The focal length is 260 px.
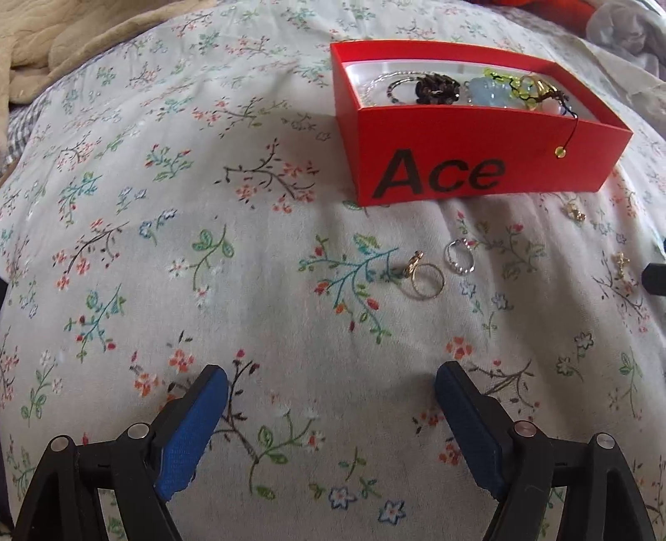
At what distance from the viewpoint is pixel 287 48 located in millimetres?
303

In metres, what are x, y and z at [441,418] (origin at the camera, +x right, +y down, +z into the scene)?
(0.040, 0.052, 0.102)

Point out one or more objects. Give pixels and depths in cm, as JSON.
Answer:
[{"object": "red box", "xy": [478, 167], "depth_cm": 13.4}]

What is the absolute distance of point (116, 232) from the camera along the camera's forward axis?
146 millimetres

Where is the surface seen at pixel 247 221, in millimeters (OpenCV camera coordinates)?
(-43, -29, 146)

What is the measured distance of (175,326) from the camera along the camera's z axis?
4.78 inches

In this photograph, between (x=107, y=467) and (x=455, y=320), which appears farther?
(x=455, y=320)

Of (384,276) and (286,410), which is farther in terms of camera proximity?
(384,276)

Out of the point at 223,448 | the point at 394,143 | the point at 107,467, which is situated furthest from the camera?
the point at 394,143

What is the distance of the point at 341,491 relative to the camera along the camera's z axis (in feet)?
0.293

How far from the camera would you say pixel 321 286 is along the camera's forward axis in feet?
0.430

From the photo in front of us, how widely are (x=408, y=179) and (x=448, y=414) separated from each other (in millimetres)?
106

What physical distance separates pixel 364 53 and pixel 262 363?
0.608 feet

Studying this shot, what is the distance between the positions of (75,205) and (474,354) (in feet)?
0.883

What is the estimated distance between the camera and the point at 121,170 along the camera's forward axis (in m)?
0.176

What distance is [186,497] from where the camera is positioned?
0.084 m

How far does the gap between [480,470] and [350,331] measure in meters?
0.073

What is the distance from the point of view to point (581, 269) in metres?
0.122
